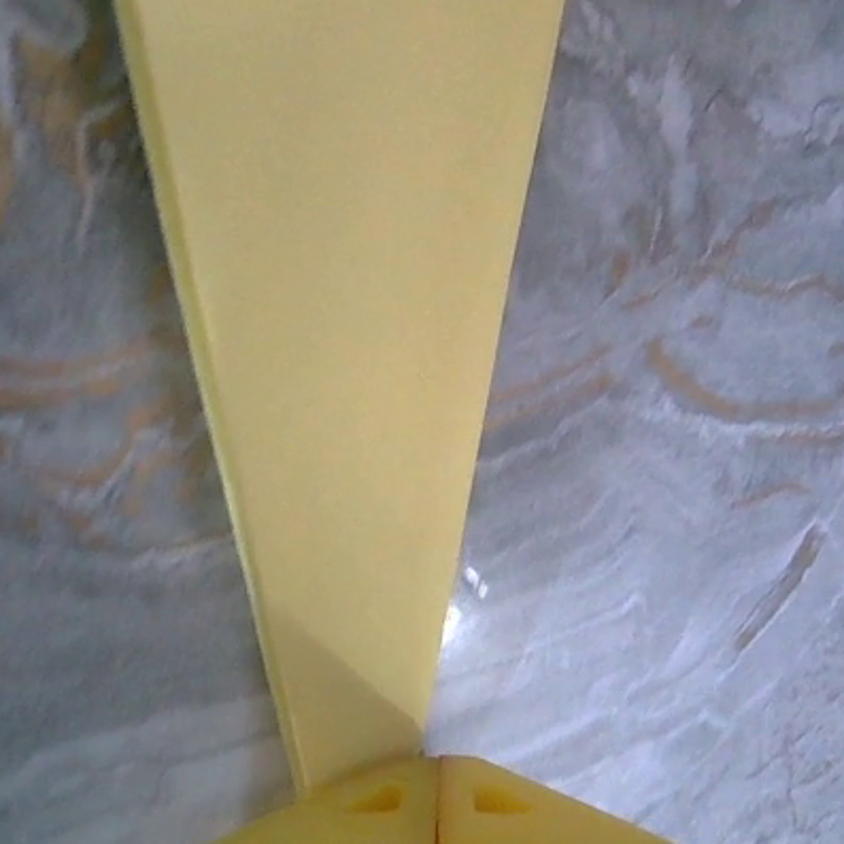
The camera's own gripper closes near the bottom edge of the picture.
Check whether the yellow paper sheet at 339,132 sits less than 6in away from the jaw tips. Yes
